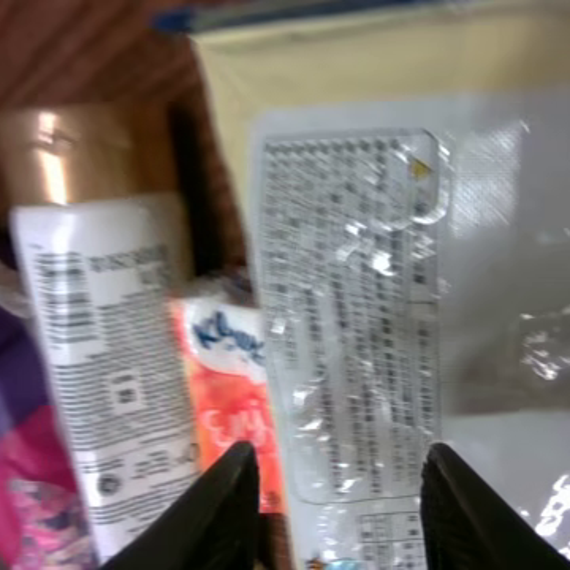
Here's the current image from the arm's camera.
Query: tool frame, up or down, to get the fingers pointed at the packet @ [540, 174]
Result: Up.
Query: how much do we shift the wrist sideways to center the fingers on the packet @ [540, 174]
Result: Right 40 millimetres.
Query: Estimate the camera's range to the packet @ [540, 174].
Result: Around 102 millimetres.
